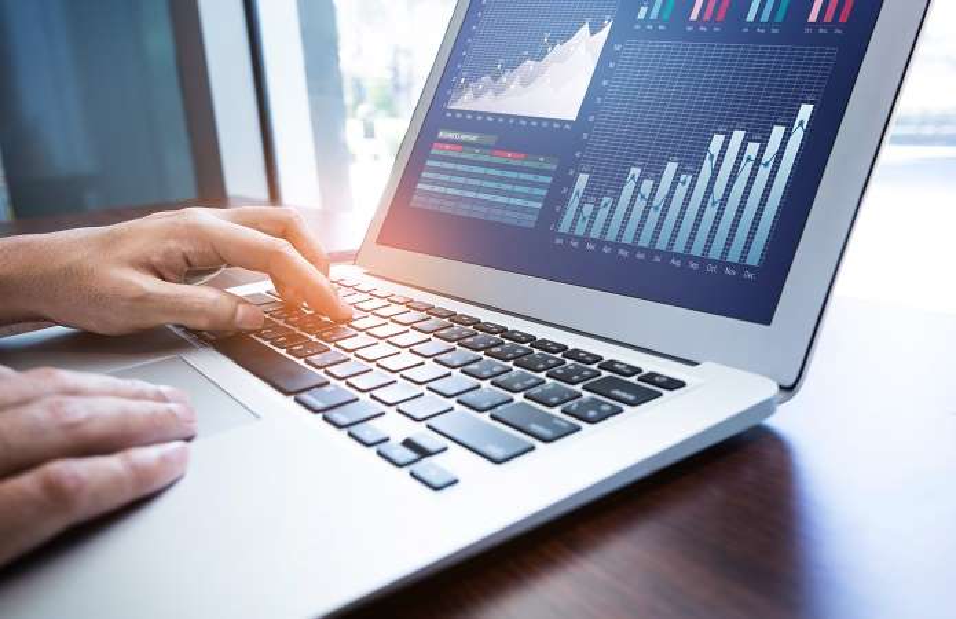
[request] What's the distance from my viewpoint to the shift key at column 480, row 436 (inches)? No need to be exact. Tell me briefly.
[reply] It's roughly 15 in from the lens.
